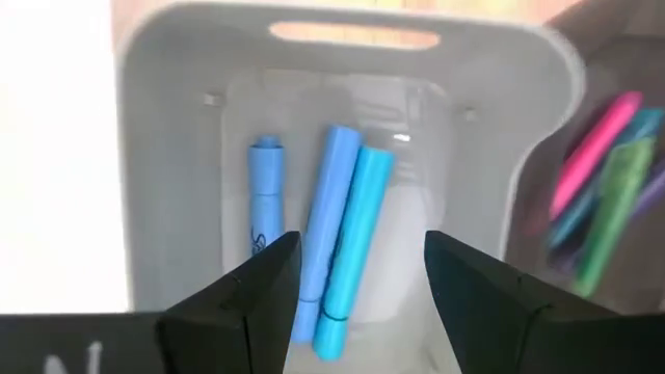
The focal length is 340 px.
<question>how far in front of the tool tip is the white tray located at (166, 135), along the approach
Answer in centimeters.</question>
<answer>2.3 centimeters</answer>
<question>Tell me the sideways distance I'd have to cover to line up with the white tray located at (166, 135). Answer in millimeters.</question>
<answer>Left: 71 millimeters</answer>
